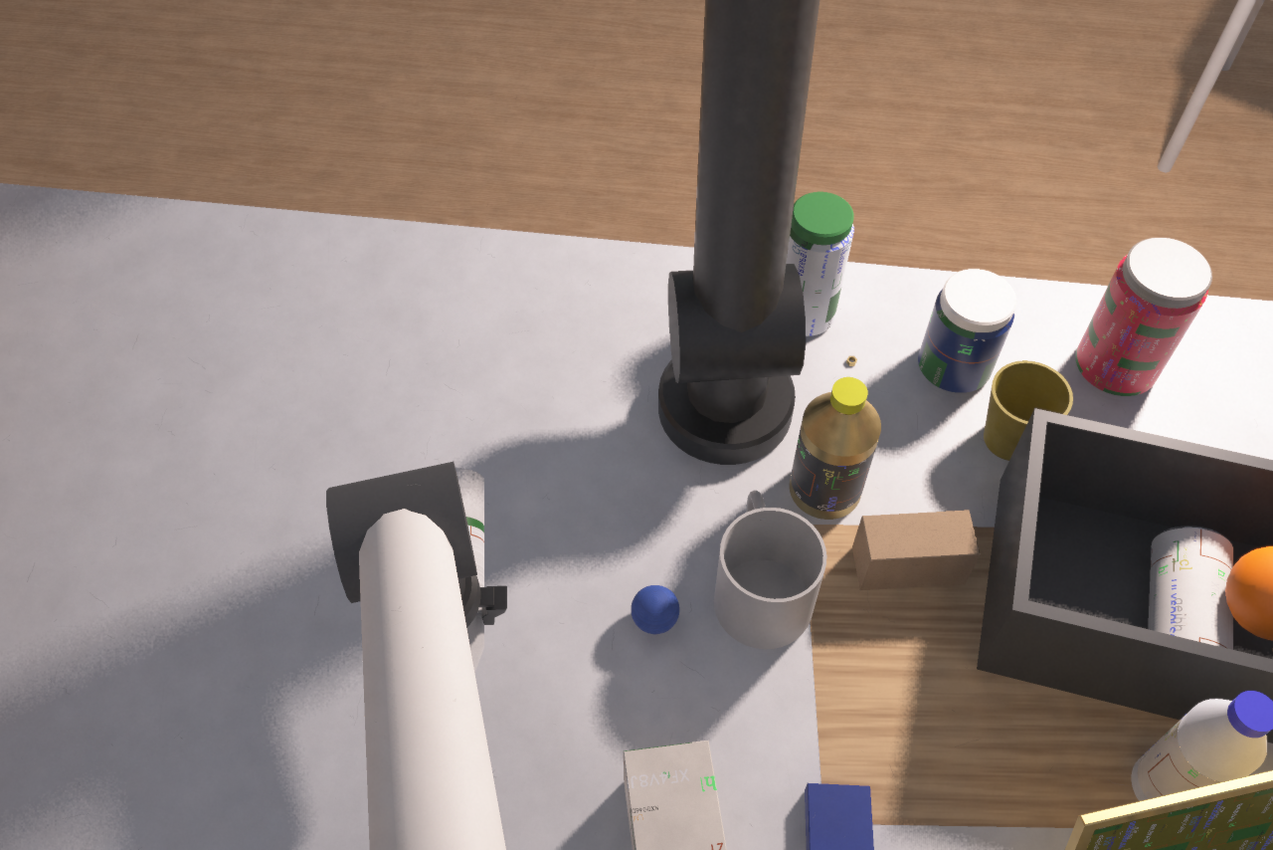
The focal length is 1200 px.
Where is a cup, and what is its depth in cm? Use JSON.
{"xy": [1020, 400], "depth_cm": 116.5}
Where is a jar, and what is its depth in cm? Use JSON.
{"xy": [820, 254], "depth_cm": 113.5}
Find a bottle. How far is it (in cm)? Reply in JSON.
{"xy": [1206, 746], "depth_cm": 87.0}
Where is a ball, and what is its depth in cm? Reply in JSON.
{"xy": [654, 609], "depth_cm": 102.8}
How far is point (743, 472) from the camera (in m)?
1.153
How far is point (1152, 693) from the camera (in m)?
0.990
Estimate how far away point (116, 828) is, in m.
0.964
